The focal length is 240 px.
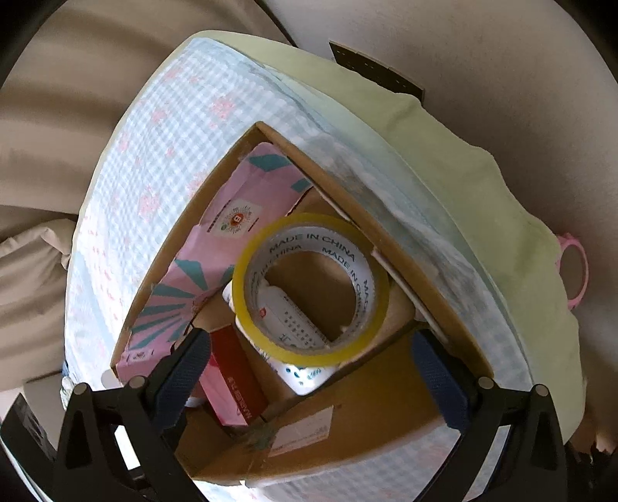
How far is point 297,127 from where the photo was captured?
187mm

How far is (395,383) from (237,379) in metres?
0.151

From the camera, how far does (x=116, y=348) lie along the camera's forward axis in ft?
0.555

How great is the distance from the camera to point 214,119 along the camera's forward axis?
223 millimetres

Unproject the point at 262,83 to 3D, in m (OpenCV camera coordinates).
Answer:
(-0.051, -0.195, 0.199)

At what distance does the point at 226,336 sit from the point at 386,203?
0.615 ft

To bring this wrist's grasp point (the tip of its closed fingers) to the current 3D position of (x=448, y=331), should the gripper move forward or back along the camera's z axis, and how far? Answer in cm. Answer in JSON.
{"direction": "back", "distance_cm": 4.9}

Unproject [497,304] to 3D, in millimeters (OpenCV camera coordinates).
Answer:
(153, 34, 147)

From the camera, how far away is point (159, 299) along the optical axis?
161mm

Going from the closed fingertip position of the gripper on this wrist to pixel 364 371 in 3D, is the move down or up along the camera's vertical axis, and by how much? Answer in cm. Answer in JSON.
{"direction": "down", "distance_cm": 4.9}

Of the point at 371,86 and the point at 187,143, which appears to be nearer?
the point at 371,86

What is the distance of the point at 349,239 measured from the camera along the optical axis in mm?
139

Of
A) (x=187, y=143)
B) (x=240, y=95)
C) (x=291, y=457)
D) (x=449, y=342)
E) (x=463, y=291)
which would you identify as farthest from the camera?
(x=187, y=143)

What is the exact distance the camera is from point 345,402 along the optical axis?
150 millimetres

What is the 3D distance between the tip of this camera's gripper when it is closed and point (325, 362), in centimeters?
2.0

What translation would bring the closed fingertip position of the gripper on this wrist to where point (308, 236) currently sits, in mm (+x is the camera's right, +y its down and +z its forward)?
(-2, -54, 19)

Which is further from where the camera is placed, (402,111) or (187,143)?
(187,143)

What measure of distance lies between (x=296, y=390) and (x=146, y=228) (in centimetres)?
28.4

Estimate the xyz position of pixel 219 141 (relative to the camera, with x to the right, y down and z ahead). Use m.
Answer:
(-0.099, -0.133, 0.221)

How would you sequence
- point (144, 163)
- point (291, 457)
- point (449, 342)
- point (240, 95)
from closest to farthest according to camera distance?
point (449, 342)
point (291, 457)
point (240, 95)
point (144, 163)

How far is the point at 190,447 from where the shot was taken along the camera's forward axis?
0.188 metres

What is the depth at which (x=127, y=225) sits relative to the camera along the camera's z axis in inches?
11.54

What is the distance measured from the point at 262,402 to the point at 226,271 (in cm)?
14.1

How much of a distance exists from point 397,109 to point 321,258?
0.162 meters

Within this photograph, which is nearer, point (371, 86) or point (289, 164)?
point (289, 164)

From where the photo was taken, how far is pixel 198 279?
17.8 cm

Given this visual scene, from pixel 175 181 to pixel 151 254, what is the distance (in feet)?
0.338
